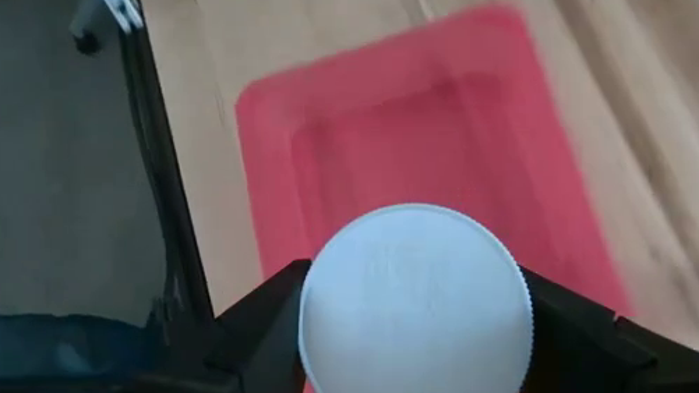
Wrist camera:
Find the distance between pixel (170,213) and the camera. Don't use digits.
thirty-seven centimetres
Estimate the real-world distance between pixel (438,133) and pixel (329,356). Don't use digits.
twenty-six centimetres
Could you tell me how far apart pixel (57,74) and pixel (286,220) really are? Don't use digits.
ninety-three centimetres
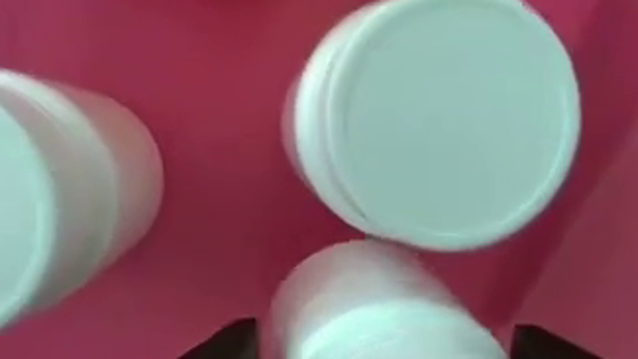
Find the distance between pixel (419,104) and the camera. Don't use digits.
nine centimetres
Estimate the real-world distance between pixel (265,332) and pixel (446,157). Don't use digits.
nine centimetres
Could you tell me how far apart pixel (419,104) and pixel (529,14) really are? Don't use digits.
two centimetres
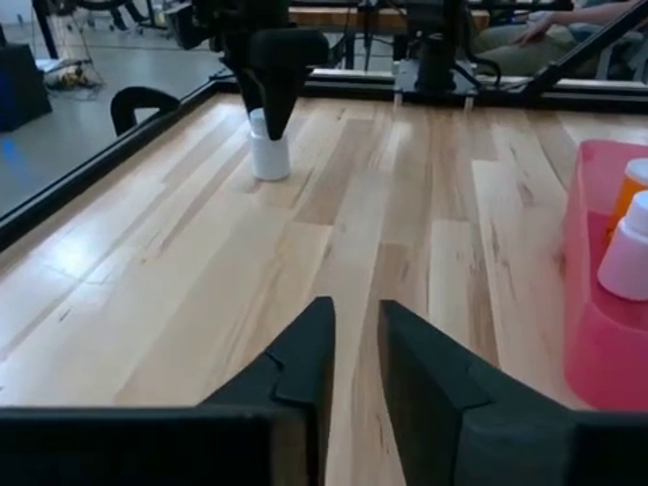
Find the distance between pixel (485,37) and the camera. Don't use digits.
two hundred four centimetres
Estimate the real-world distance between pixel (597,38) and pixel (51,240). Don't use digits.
seventy-three centimetres
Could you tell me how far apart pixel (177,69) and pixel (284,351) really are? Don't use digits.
four hundred seventy-eight centimetres
